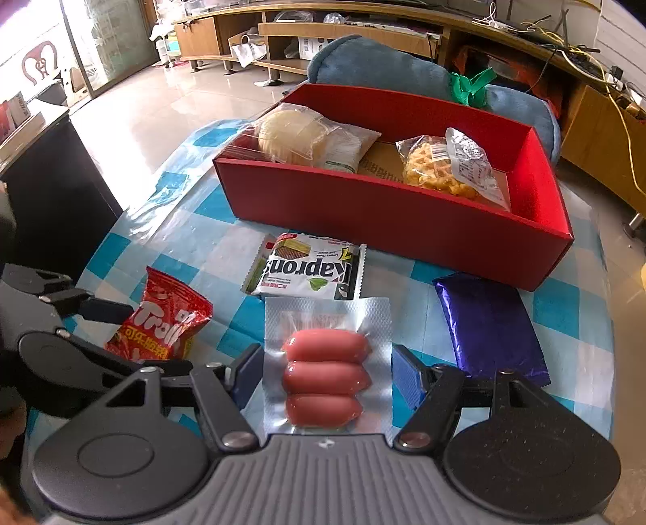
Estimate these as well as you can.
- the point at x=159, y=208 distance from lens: 0.30m
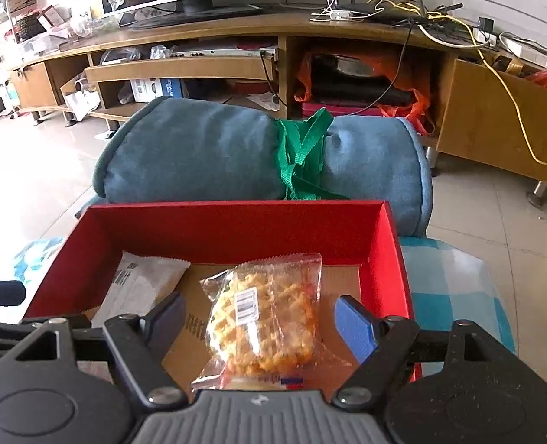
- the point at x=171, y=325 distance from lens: 0.11m
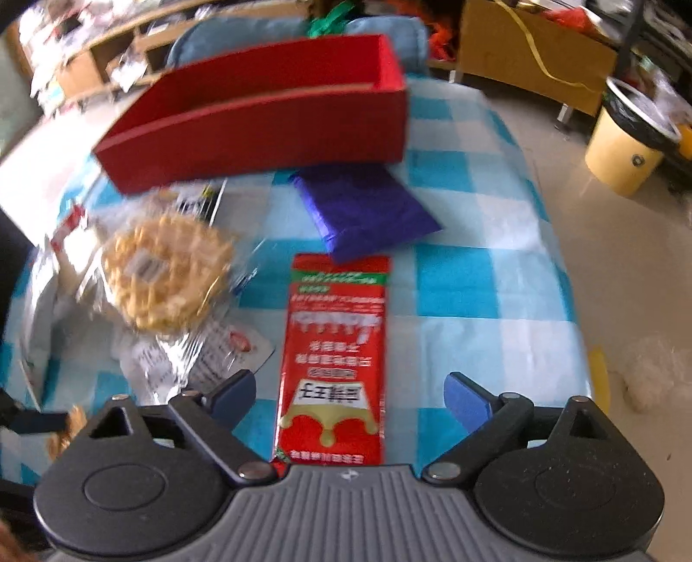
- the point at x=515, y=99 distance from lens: 0.84m
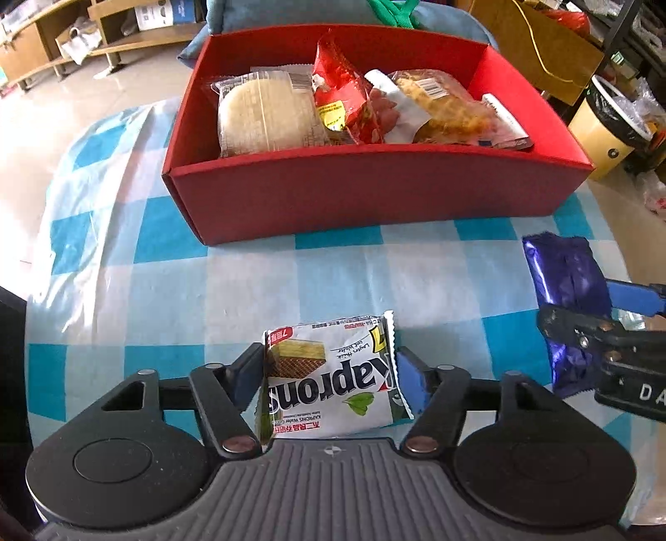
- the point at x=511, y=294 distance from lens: 0.19m
